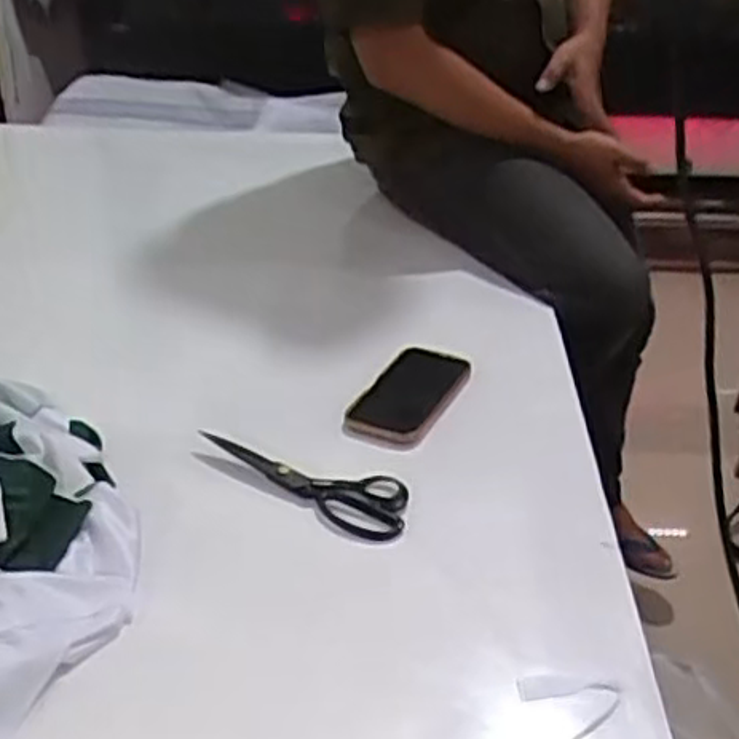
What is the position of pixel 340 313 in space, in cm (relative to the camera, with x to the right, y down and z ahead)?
(-3.7, -7.2, 128.0)

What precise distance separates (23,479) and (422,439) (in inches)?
14.57

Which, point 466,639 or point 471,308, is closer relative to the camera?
point 466,639

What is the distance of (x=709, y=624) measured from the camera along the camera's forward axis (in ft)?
6.11

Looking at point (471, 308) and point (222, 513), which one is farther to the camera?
point (471, 308)

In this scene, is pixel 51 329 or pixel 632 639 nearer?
pixel 632 639

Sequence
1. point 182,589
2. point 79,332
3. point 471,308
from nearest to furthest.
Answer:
point 182,589 → point 471,308 → point 79,332

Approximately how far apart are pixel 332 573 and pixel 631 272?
0.69 metres

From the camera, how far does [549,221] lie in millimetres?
1239

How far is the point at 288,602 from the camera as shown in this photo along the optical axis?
778mm

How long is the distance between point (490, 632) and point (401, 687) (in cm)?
8.7

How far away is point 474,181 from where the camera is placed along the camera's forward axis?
4.127ft

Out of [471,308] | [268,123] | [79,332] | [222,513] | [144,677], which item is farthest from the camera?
[268,123]

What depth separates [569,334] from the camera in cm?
125.8

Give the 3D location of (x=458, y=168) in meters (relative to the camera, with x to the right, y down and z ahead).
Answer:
(0.116, -0.261, 1.277)

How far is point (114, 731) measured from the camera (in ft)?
2.22

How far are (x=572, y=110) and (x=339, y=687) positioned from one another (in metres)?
1.00

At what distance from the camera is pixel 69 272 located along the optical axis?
1.53 m

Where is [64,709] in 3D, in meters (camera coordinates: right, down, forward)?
(-0.213, 0.238, 0.689)

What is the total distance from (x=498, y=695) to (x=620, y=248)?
2.380 ft

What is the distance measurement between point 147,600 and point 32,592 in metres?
0.09

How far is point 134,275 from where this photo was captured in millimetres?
1323

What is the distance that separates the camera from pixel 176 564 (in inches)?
31.48
